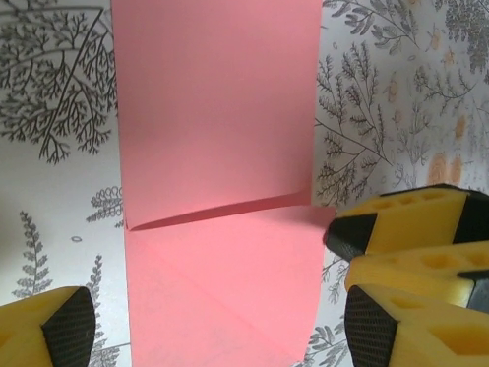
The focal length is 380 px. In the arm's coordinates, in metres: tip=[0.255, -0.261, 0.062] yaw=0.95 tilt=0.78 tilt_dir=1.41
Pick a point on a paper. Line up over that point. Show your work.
Paper: at (218, 103)
Spot straight below the gripper: (124, 251)
Error right in the image: about 0.042 m
Error up in the image: about 0.050 m
Image right, in the arm's axes = (cos(yaw), sin(yaw)) = (cos(0.95), sin(0.95)) = (0.582, 0.813)
Image up, in the arm's axes = (-sin(yaw), cos(yaw)) = (-0.813, 0.582)
Move = error right * image right + error up * image up = 0.042 * (0.582, 0.813) + 0.050 * (-0.813, 0.582) = (-0.016, 0.063) m
Goal = tip + move = (0.255, -0.261) + (-0.016, 0.063) = (0.239, -0.198) m
Distance to move = sqrt((-0.016)^2 + 0.063^2) = 0.065 m
Lined up before moving (within 0.02 m)? 0.065 >= 0.02, so no
